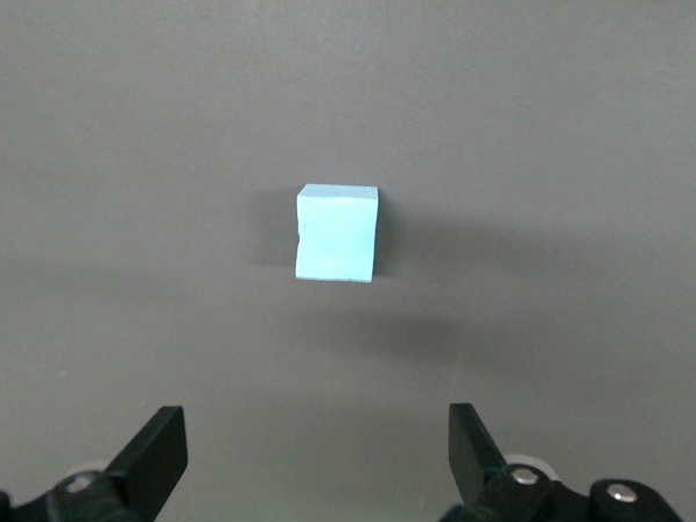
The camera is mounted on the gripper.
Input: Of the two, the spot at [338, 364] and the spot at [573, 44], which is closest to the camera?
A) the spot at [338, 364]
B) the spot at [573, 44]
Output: B) the spot at [573, 44]
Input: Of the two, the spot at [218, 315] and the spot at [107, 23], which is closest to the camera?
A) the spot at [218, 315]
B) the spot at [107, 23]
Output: B) the spot at [107, 23]
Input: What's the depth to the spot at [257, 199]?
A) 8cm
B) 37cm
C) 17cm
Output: B) 37cm
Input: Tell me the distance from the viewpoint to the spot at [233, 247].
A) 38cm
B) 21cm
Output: A) 38cm
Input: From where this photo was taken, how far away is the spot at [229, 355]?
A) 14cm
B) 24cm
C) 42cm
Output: C) 42cm
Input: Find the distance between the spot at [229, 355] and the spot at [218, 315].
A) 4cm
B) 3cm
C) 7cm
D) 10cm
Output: A) 4cm
